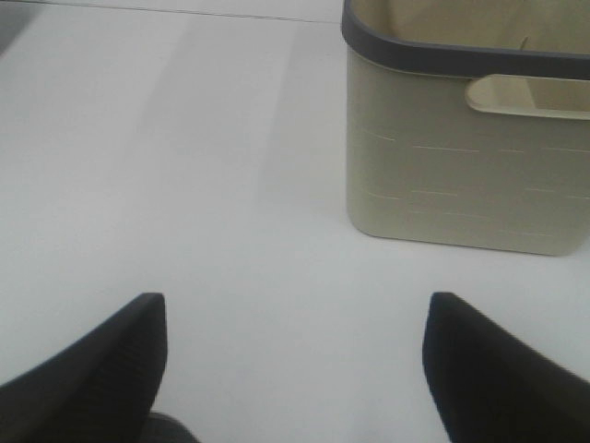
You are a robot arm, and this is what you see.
How far back from the beige basket seen at column 452, row 157 is point column 460, row 25 along the optical axis? Tell me briefly.
Answer:
Depth difference is 0.235 m.
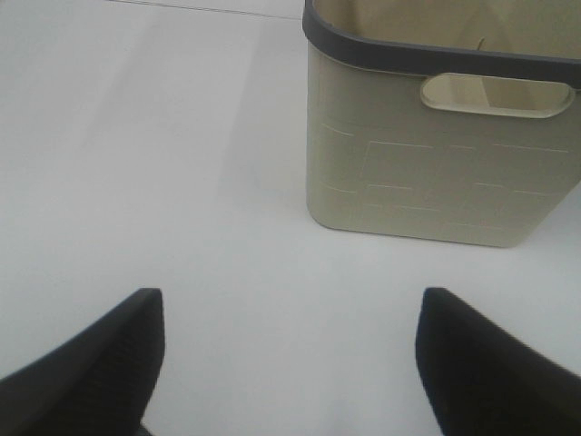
How far back from the beige dark-rimmed basket seen at column 436, row 182 is point column 166, row 133 along the optical axis? Tell me briefly.
Answer:
Depth difference is 0.138 m.
